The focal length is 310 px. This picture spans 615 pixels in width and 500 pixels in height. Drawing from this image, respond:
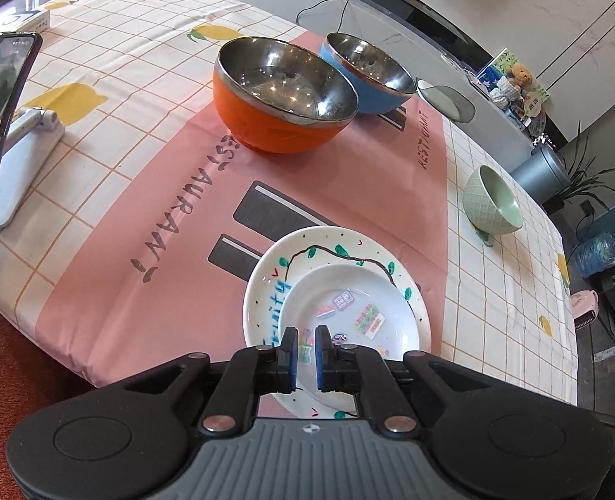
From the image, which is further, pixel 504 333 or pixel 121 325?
pixel 504 333

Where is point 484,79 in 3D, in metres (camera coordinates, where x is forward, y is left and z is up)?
(1.293, -0.962, 0.942)

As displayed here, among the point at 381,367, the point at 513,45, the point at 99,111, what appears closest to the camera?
the point at 381,367

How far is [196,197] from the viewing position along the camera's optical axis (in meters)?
0.215

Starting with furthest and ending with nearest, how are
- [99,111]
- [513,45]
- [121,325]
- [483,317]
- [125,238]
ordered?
[513,45]
[483,317]
[99,111]
[125,238]
[121,325]

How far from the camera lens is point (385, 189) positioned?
1.020 feet

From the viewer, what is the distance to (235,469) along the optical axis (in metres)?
0.044

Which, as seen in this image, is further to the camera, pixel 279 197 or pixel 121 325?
pixel 279 197

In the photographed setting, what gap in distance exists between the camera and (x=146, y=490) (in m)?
0.035

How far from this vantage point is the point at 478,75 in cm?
130.5

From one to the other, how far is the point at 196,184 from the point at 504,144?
167.0 centimetres

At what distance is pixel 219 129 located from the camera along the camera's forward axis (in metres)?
0.255

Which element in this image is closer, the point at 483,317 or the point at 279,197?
the point at 279,197

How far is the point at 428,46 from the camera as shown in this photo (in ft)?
4.004

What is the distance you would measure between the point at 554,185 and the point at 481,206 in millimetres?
1347

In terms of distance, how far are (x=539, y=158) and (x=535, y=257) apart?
1.171 metres

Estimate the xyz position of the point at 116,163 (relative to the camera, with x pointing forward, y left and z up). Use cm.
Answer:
(19.9, 14.7, 6.8)

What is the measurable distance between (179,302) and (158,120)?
16.6 cm

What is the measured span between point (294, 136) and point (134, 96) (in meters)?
0.168

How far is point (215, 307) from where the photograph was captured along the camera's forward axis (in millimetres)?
186

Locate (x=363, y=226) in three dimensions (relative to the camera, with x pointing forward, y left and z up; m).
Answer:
(0.270, -0.049, 0.021)

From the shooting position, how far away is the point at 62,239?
0.519ft

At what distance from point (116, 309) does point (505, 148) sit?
5.826ft
